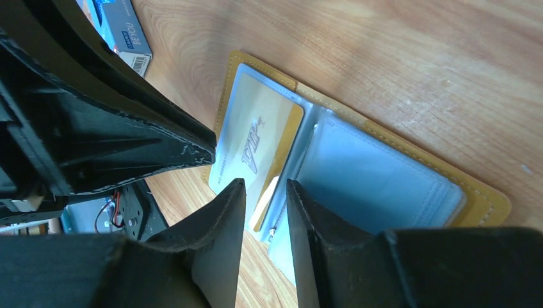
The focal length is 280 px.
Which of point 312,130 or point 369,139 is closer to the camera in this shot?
point 369,139

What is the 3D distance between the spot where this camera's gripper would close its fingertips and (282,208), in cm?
2.1

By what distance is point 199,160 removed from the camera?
171 millimetres

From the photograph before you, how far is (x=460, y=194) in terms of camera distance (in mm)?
92

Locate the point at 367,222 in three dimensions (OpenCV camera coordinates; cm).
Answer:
(4.2, 3.0, 11.7)

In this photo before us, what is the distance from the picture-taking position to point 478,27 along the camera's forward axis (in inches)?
3.64

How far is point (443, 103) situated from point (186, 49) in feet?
0.640

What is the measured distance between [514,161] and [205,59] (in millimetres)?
190

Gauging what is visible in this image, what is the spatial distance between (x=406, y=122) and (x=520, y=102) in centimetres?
3.5

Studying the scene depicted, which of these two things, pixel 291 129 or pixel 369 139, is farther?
pixel 291 129

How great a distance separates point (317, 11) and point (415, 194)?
0.097 m

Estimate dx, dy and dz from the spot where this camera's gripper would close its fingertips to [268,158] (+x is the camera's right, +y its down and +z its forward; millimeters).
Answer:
(6, -14, 9)

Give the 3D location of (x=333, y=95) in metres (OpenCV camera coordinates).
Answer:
(0.032, -0.028, 0.135)

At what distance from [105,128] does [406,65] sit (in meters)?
0.147

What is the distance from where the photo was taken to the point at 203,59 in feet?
0.694

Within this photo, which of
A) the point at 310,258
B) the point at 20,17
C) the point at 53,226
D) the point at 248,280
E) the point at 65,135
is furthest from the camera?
the point at 53,226

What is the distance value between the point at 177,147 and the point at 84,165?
5.2 cm

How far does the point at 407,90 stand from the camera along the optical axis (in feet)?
0.362

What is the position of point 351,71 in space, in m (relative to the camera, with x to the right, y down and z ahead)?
(0.038, -0.037, 0.127)

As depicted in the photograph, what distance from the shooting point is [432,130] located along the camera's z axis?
0.346ft

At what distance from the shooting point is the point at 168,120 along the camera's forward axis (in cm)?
15.3

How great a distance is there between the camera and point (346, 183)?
0.403 feet

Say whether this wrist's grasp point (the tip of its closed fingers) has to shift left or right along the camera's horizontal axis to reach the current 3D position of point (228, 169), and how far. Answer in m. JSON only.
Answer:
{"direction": "left", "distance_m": 0.022}

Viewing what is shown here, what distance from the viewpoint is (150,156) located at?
16.2cm

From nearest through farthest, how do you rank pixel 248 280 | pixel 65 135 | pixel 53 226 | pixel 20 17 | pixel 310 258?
pixel 310 258, pixel 20 17, pixel 65 135, pixel 248 280, pixel 53 226

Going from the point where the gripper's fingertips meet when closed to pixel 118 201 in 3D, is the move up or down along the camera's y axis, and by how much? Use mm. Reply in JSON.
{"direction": "down", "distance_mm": 46}
